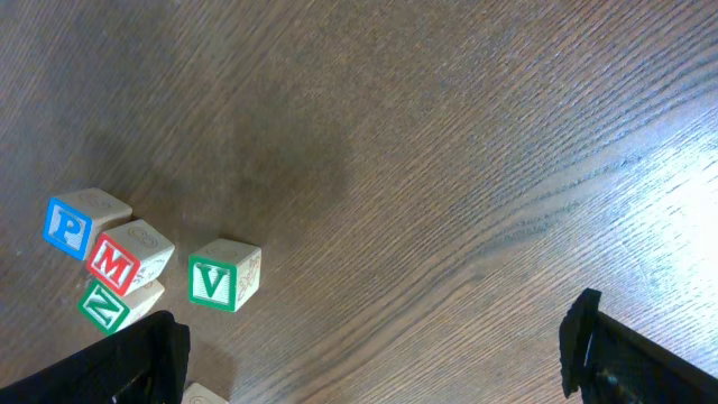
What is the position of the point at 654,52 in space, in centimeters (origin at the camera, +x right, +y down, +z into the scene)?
(13.5, -6.7, 16.2)

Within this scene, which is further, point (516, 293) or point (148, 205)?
point (148, 205)

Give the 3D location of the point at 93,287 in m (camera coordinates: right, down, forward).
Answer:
(-0.161, 0.053, 0.221)

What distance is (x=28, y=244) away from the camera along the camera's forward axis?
26.3cm

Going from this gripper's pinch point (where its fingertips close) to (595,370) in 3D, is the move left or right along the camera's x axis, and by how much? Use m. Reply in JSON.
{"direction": "right", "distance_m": 0.053}

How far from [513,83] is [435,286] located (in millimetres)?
115

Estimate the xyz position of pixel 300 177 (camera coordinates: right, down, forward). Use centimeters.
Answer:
(-3.2, -1.3, 21.0)

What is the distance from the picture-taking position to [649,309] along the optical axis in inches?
7.39

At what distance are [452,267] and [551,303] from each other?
56 millimetres

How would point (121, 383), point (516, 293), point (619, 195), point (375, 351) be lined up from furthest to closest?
point (375, 351) → point (516, 293) → point (619, 195) → point (121, 383)

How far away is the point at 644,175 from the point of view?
0.572 feet

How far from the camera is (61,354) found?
282mm

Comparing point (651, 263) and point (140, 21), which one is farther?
point (140, 21)

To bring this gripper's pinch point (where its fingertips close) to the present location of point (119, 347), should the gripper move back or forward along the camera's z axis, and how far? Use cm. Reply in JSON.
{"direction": "back", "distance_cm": 2.5}

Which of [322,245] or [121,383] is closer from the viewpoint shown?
[121,383]

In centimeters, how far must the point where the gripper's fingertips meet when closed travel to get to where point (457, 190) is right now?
12.0

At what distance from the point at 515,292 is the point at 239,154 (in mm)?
175

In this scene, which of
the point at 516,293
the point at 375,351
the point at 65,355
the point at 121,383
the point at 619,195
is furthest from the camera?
the point at 65,355

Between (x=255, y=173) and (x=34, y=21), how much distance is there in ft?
0.548

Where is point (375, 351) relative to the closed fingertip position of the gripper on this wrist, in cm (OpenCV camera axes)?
(1.2, 5.9, 13.1)

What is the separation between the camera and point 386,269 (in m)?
0.212

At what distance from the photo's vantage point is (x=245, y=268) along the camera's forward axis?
205 mm

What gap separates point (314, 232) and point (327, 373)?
0.096 meters

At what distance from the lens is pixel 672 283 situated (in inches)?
7.19

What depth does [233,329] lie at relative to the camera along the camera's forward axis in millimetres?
243

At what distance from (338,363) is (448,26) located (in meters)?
0.205

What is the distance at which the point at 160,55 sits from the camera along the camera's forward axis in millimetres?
210
